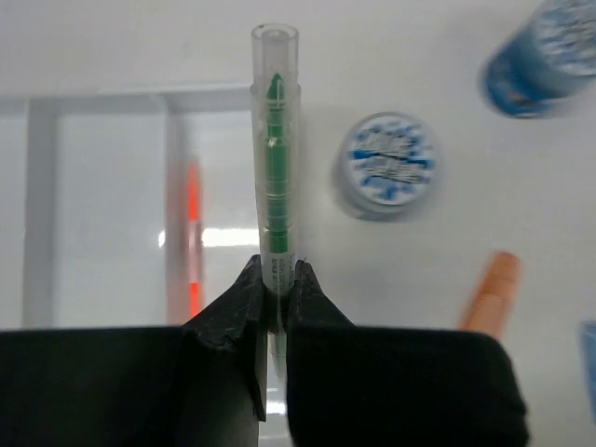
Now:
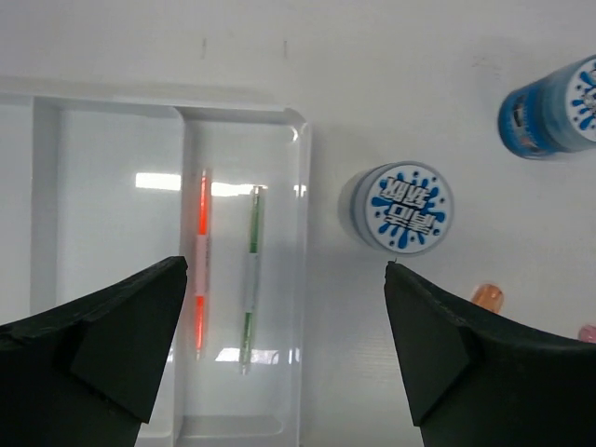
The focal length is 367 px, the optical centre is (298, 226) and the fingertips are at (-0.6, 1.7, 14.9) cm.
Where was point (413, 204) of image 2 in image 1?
[395, 154]
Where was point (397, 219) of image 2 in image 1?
[379, 170]
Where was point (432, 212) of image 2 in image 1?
[417, 161]
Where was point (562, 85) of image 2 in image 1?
[531, 28]
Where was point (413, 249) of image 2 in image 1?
[401, 200]
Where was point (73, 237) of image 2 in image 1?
[65, 232]
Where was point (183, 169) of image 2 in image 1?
[168, 157]
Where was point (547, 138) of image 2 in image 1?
[531, 86]
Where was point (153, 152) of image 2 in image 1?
[139, 143]
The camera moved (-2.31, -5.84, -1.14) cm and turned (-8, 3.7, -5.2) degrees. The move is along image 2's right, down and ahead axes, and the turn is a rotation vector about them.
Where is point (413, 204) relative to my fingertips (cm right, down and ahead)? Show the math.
Match in image 1: (395, 154)
Lens distortion: small
Without the rotation = (395, 154) rotated by (8, -3.7, 5.2) degrees = (382, 109)
Shift in y = 109 - 204 = -95 px
Pixels from centre = 109 - 226 = -117 px
Depth = (focal length · move down - pixels from centre · move ahead) / shift = (367 · (-5.84) - (-117) · (-1.14)) / (-95) = (-2143.28 - 133.38) / (-95) = -2276.66 / (-95) = 24.0 cm
Right of the camera = (x - centre x) · depth / focal length = (413 - 298) · 24.0 / 367 = 7.5 cm
Down from the camera = (y - centre y) · depth / focal length = (204 - 226) · 24.0 / 367 = -1.4 cm
Offset = (right, down, depth) - fingertips = (7.5, -1.4, 24.0) - (-0.6, 1.7, 14.9) = (8.1, -3.1, 9.1) cm
If I closed now, would that point be between the fingertips? no
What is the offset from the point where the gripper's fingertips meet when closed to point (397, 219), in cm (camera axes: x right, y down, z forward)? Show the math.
Match in image 1: (379, 170)
Lens distortion: small
Without the rotation = (379, 170) rotated by (8, -3.7, 5.2) degrees = (364, 124)
Shift in y = 124 - 219 = -95 px
Pixels from centre = 124 - 226 = -102 px
Depth = (focal length · move down - pixels from centre · move ahead) / shift = (367 · (-5.84) - (-102) · (-1.14)) / (-95) = (-2143.28 - 116.28) / (-95) = -2259.56 / (-95) = 23.8 cm
Right of the camera = (x - centre x) · depth / focal length = (397 - 298) · 23.8 / 367 = 6.4 cm
Down from the camera = (y - centre y) · depth / focal length = (219 - 226) · 23.8 / 367 = -0.5 cm
Offset = (right, down, depth) - fingertips = (6.4, -0.5, 23.8) - (-0.6, 1.7, 14.9) = (7.0, -2.2, 8.9) cm
If I closed now, would that point be between the fingertips? no
